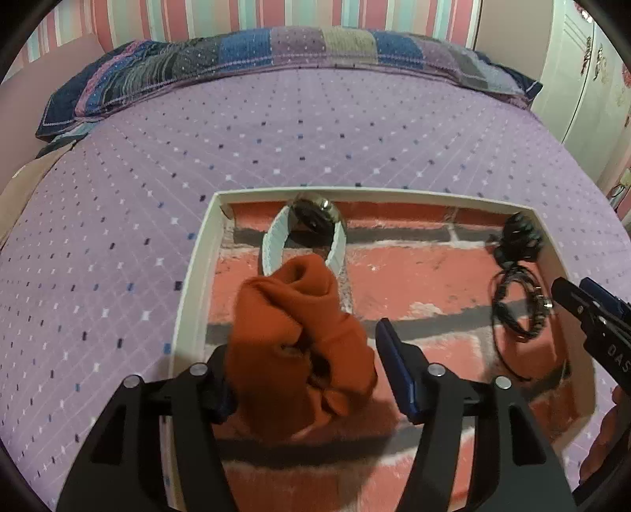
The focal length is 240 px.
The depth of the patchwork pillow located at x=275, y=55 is 21 inches.
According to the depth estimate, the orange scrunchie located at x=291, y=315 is 3 inches from the camera.
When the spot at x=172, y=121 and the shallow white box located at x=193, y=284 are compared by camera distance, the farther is the spot at x=172, y=121.
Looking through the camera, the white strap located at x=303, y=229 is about 8 inches away.
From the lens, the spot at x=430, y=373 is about 3 inches away.
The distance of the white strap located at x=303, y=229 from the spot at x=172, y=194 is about 6 inches.
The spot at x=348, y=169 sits 10 inches from the camera.
